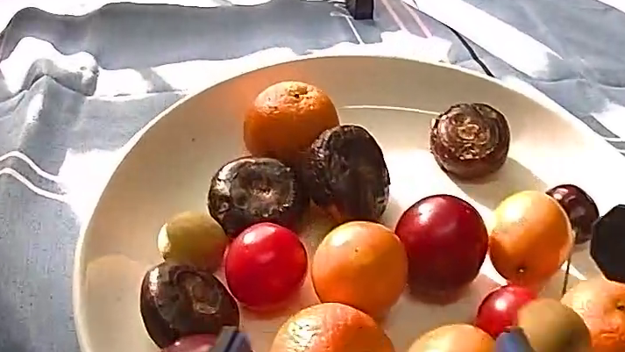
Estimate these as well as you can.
Prompt: Suppose two grippers wait at opposite side edges of the image. Which one, left or right, has the shorter reach to the dark dried fruit at pixel (472, 132)?
A: left
B: right
Response: B

Prompt: If a crop mistakenly cut the dark dried fruit at pixel (472, 132) out of the photo, which half was removed, left or right?
A: left
B: right
Response: B

